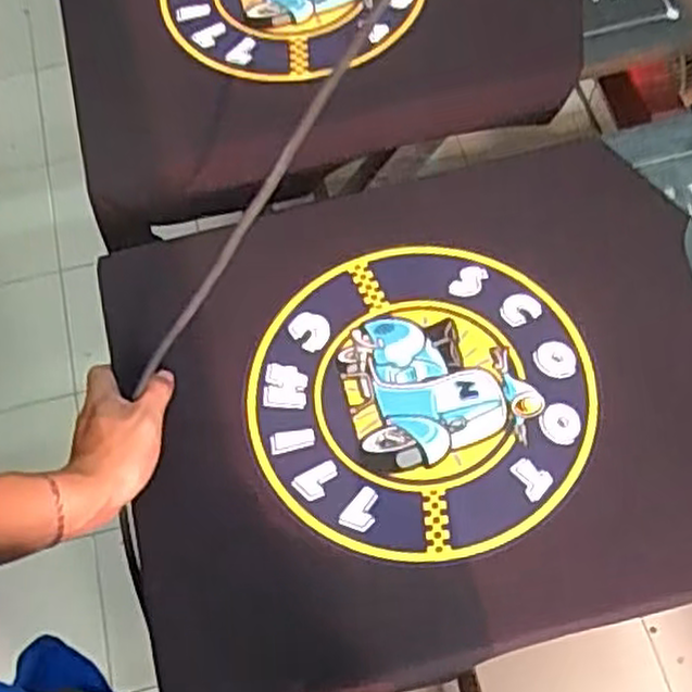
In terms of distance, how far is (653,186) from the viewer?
70.0cm

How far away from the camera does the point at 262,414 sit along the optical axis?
2.045ft

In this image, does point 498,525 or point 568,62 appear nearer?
point 498,525

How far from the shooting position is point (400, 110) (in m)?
0.770

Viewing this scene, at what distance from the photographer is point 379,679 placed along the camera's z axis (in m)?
0.516

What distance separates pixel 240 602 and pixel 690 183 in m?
0.524

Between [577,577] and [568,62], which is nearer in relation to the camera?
[577,577]

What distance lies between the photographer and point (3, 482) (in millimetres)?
525

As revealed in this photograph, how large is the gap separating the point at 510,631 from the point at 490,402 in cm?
17.5

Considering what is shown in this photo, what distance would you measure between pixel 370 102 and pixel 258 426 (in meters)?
0.327

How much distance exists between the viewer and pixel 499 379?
614 millimetres

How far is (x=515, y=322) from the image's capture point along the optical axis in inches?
25.52

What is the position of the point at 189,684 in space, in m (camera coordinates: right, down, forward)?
(-0.106, 0.233, 0.521)

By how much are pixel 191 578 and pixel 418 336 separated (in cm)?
25.7

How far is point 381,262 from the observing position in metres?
0.689

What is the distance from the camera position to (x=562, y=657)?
1.159 meters

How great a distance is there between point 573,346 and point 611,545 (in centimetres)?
16.8

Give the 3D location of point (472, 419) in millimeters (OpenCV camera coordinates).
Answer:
(97, 59, 601)

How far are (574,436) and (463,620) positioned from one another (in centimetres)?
16.3

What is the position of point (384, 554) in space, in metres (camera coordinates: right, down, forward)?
(0.028, 0.151, 0.552)
